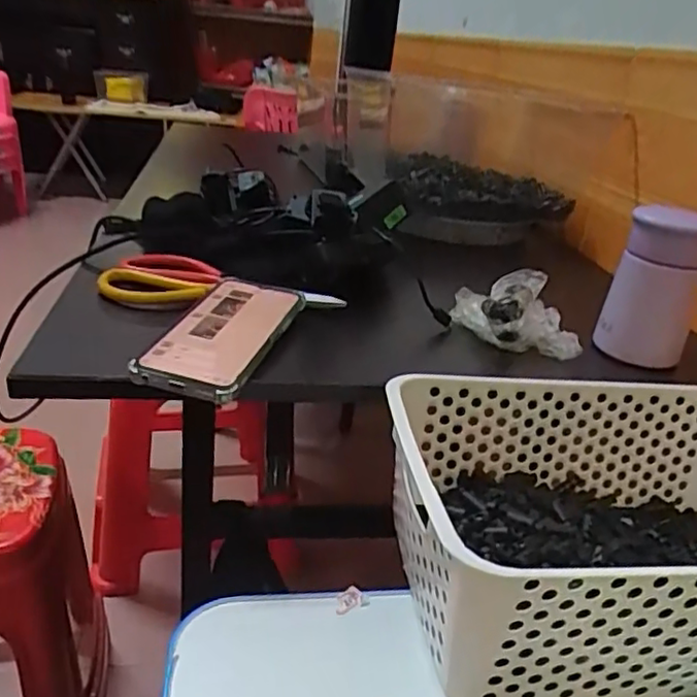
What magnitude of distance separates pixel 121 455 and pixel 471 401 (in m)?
1.204

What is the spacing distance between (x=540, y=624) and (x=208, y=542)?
43.5cm

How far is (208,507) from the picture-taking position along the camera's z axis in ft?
2.264

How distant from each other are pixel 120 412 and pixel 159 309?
982 millimetres

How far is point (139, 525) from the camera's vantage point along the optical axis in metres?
1.186

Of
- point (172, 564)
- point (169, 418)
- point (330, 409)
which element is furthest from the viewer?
point (330, 409)

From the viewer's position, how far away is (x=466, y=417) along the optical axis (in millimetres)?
500

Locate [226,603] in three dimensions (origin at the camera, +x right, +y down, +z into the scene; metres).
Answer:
(-0.077, 0.160, 0.412)

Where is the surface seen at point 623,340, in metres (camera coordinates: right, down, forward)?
(0.249, -0.007, 0.596)

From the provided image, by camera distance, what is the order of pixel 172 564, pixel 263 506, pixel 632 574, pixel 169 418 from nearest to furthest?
pixel 632 574 → pixel 263 506 → pixel 172 564 → pixel 169 418

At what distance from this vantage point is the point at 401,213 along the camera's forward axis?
2.397 ft

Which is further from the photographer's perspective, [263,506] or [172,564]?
[172,564]

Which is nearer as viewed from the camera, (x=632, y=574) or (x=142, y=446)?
(x=632, y=574)

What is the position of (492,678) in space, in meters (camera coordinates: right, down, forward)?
(0.076, 0.175, 0.348)

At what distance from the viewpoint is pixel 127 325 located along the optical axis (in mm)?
546

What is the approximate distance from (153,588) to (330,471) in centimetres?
62.8

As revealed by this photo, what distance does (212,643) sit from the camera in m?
0.385

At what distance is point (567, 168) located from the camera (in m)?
1.205

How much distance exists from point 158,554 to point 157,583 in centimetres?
5.3

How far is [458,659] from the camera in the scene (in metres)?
0.352

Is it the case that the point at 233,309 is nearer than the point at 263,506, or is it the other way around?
the point at 233,309

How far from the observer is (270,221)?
0.667 m

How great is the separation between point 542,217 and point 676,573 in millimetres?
631
